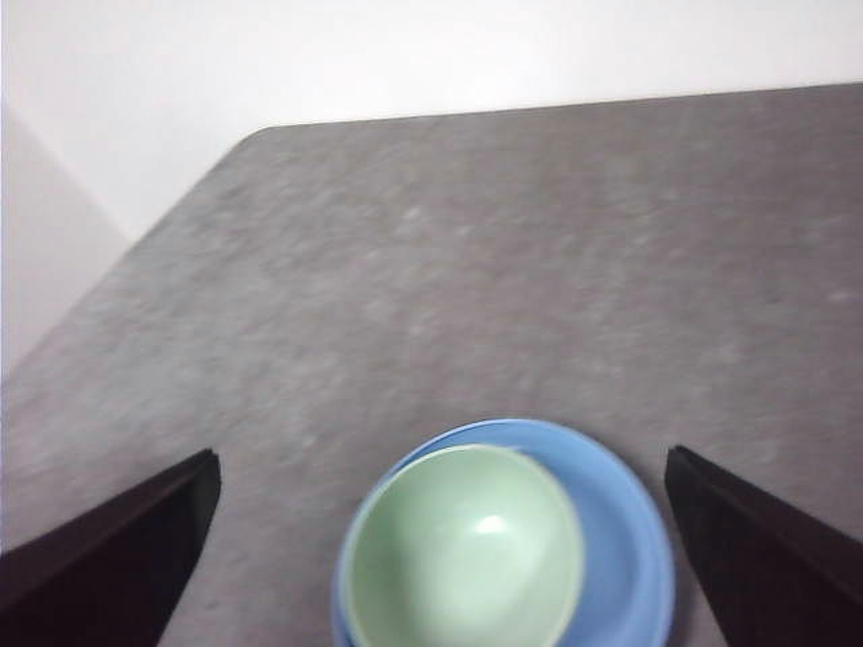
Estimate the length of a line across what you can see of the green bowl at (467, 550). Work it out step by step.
Real span ~ 13.5 cm
Opposite edges: (347, 545), (583, 545)
Span in the image = 583 - 347 = 236 px
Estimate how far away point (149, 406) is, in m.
0.605
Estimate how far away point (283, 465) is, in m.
0.493
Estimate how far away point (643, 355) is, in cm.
45.2
